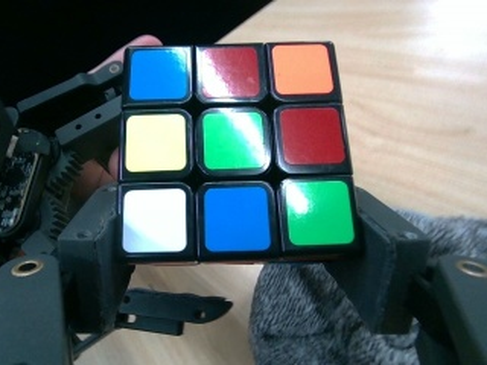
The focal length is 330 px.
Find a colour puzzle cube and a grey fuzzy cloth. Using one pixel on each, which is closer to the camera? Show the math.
Colour puzzle cube: at (235, 186), depth ≈ 8.0 cm
Grey fuzzy cloth: at (306, 327), depth ≈ 17.1 cm
Comparison: 8.0 < 17.1
Answer: colour puzzle cube
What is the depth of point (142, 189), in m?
0.08
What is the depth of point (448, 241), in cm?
14.0
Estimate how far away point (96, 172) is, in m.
0.17
